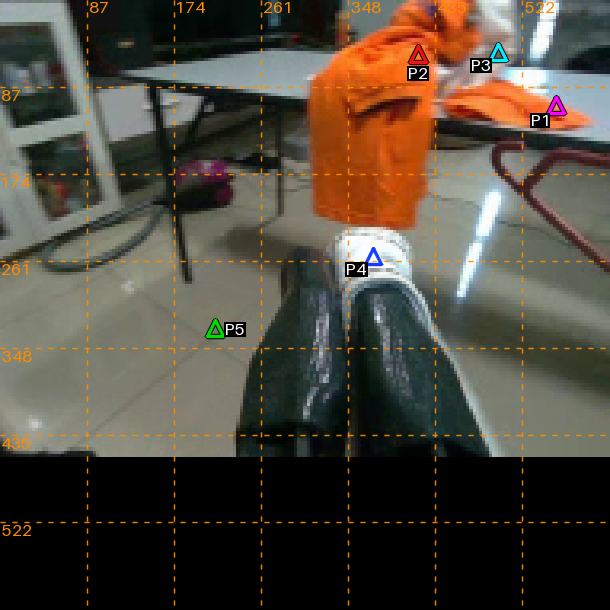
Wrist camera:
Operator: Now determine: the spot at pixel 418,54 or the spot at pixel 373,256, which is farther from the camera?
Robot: Between the spot at pixel 418,54 and the spot at pixel 373,256, the greater distance from the camera belongs to the spot at pixel 418,54.
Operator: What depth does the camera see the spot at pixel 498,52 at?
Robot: The camera sees the spot at pixel 498,52 at a depth of 27.2 inches.
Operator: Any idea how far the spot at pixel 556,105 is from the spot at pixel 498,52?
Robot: The actual distance between the spot at pixel 556,105 and the spot at pixel 498,52 is close to 6.1 inches.
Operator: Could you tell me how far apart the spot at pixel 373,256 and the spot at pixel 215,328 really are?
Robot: The vector from the spot at pixel 373,256 to the spot at pixel 215,328 has a length of 41.5 inches.
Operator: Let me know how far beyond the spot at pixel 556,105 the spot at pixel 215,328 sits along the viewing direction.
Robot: In this image, the spot at pixel 215,328 is behind the spot at pixel 556,105 by roughly 18.3 inches.
